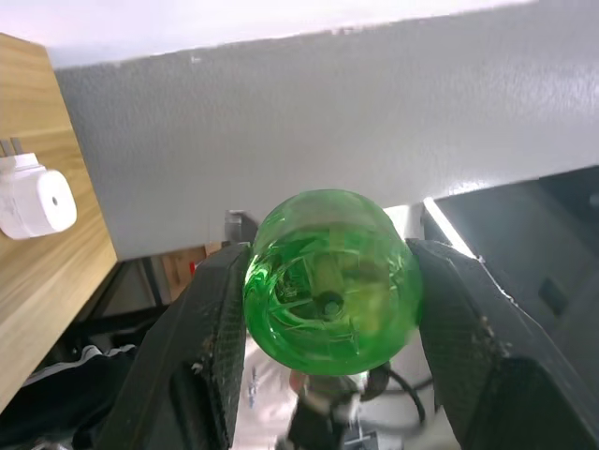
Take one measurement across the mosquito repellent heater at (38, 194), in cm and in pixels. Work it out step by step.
Actual size: about 6.8 cm
Edge pixels: (38, 162), (38, 236)
Size in the image = 236 - 162 = 74 px
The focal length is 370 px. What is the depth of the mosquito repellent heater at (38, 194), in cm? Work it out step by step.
Distance from the camera = focal length * actual size / size in the image = 370 * 6.8 / 74 = 34.0 cm
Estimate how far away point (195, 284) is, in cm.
7.6
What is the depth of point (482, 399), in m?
0.063
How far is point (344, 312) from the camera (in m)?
0.082
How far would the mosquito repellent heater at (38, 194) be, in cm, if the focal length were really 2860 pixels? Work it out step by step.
Distance from the camera = focal length * actual size / size in the image = 2860 * 6.8 / 74 = 262.8 cm
